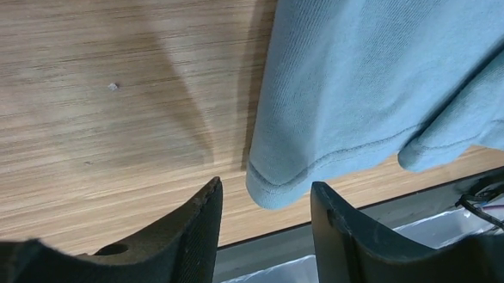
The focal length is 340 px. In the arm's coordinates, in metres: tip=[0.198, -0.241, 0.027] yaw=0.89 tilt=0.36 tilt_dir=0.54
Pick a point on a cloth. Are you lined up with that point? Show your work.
Cloth: at (409, 44)
Where the gripper would land: (268, 183)
Error right in the image: about 0.056 m
Error up in the image: about 0.057 m
Image right, in the arm's axes = (cos(yaw), sin(yaw)) = (cos(0.89), sin(0.89)) = (0.629, 0.777)
Image up, in the arm's axes = (-sin(yaw), cos(yaw)) = (-0.777, 0.629)
Move = error right * image right + error up * image up = 0.056 * (0.629, 0.777) + 0.057 * (-0.777, 0.629) = (-0.009, 0.079) m
Target = tip + move = (0.198, -0.241) + (-0.009, 0.079) = (0.189, -0.162) m
Length of the move = sqrt((-0.009)^2 + 0.079^2) = 0.080 m
Lined up (within 0.02 m)? 0.080 >= 0.02, so no
